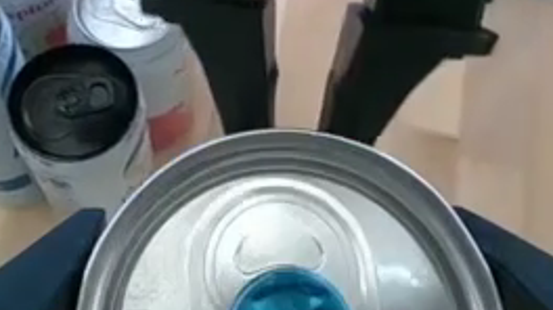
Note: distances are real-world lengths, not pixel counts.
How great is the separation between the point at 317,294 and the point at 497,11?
0.52m

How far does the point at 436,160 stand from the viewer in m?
0.50

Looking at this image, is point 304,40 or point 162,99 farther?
point 304,40

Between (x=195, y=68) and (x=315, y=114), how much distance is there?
0.337ft

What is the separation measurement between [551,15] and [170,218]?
0.54 m

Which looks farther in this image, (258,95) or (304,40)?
(304,40)

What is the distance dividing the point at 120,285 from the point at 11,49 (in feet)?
0.77

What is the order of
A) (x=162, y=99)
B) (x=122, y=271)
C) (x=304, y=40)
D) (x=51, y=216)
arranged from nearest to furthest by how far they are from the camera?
1. (x=122, y=271)
2. (x=162, y=99)
3. (x=51, y=216)
4. (x=304, y=40)

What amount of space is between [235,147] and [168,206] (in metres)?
0.01

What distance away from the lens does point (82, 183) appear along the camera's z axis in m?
0.28

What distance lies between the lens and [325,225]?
0.10 metres

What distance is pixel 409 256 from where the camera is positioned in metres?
0.09

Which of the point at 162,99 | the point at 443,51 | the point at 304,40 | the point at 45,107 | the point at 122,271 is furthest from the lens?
the point at 304,40

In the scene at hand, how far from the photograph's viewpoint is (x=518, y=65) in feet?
1.77

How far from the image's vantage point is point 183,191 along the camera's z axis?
0.09 meters

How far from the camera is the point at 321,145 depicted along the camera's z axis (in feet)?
0.32

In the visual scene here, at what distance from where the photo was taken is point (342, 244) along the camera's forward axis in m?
0.09

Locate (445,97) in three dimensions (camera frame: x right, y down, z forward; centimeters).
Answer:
(12.2, -4.3, 52.2)

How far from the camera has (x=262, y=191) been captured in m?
0.10

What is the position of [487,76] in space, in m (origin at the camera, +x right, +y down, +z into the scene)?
(0.156, -0.060, 0.533)

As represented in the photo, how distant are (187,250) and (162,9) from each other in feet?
0.27

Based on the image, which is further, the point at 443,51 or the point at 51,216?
the point at 51,216

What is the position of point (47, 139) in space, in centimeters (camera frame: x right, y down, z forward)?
(-9.2, -0.6, 26.3)
